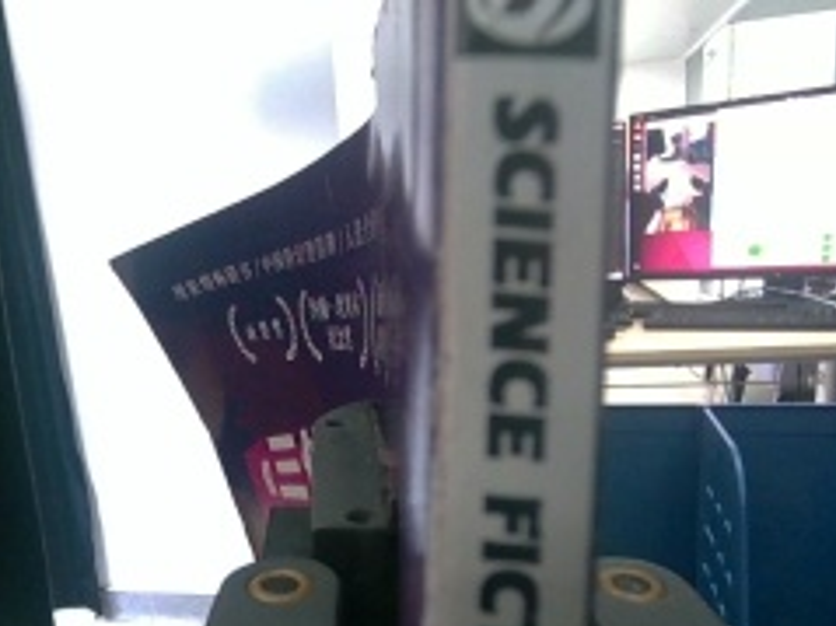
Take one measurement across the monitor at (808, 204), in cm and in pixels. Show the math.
Actual span ~ 35.3 cm
Opposite edges: (805, 91), (811, 272)
Apparent span = sqrt((811 - 805)**2 + (272 - 91)**2) = 181 px
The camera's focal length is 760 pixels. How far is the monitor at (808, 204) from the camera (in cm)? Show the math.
Distance = focal length * actual span / apparent span = 760 * 35.3 / 181 = 148.2 cm
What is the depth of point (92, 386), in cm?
195.9
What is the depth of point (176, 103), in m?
1.785
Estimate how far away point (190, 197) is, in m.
1.817
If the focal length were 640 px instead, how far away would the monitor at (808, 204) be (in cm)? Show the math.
Distance = focal length * actual span / apparent span = 640 * 35.3 / 181 = 124.8 cm
